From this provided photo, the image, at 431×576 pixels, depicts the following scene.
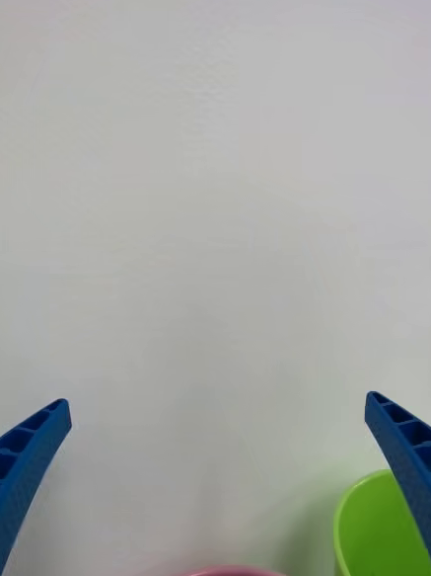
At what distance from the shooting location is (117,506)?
0.22 m

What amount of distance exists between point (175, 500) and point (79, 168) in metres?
0.20

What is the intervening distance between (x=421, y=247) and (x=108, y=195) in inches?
10.26

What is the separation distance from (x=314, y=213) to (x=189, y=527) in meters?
0.23

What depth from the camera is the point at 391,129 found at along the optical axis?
0.29 m

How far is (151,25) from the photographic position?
0.706 feet

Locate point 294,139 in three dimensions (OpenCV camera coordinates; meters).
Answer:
(0.051, -0.096, 0.253)

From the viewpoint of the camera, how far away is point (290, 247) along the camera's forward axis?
0.26 m

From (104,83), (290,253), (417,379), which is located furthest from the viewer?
(417,379)

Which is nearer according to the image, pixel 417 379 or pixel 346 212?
pixel 346 212

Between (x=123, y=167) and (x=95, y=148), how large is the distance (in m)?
0.02

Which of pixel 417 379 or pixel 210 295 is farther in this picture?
pixel 417 379

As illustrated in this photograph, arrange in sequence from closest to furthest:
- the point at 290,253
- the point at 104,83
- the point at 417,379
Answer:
1. the point at 104,83
2. the point at 290,253
3. the point at 417,379

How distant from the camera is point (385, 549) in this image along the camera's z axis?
0.999ft

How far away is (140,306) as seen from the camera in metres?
0.22

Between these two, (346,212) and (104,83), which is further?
(346,212)

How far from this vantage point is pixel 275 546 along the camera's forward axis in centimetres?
29.1

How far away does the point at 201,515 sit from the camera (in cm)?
25.4

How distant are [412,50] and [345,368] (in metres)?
0.25

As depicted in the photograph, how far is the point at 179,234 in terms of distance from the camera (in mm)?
226

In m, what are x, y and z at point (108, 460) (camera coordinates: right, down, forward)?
(-0.061, 0.099, 0.220)

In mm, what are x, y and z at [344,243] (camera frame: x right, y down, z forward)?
(94, -32, 282)

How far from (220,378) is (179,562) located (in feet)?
0.42
